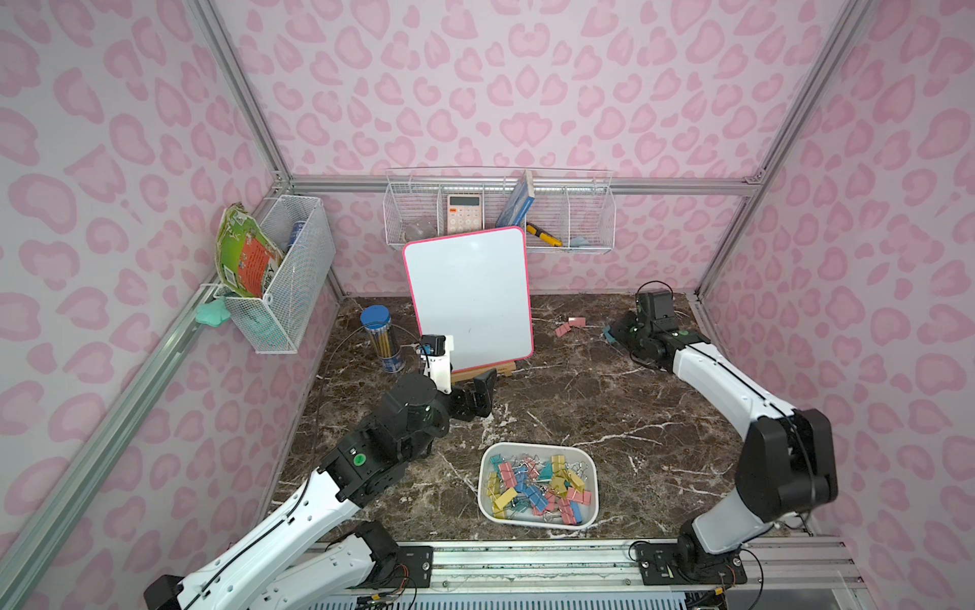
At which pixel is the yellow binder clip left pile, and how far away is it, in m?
(500, 497), 0.777 m
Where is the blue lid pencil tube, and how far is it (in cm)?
(376, 319), 90.6 cm
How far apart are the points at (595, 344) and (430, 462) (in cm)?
55.6
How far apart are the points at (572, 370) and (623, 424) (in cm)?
19.3
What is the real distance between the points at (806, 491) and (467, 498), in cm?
60.9
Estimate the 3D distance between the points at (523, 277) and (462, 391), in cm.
41.2
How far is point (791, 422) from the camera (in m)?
0.461
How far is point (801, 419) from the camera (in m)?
0.460
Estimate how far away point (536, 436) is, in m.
0.927
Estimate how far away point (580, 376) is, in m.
1.033
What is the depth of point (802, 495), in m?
0.457
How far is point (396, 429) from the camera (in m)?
0.478
